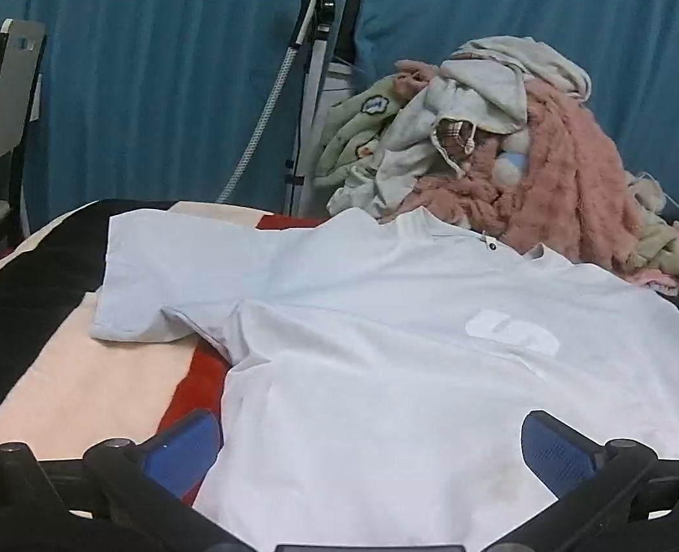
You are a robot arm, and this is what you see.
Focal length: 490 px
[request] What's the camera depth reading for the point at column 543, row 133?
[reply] About 104.0 cm from the camera.
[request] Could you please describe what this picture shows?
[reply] A white short-sleeved shirt lies spread out on a black, cream and red blanket, with a heap of fabrics behind it, blue curtains in the background and gripper jaws at the bottom edge.
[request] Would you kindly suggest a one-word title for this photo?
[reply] Laundry
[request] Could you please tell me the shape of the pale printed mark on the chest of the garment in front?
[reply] It is roughly oval, with a gap or notch in it.
